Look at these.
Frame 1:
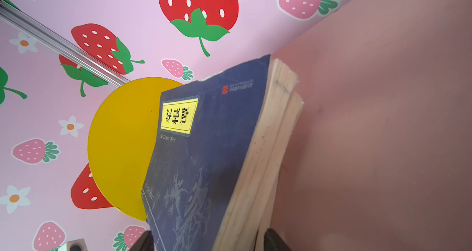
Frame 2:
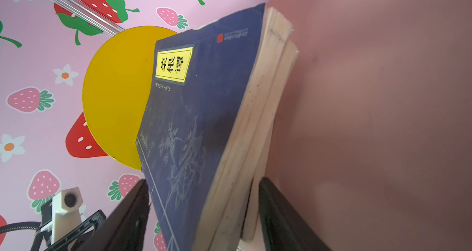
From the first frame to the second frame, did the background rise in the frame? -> yes
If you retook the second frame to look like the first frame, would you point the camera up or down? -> up
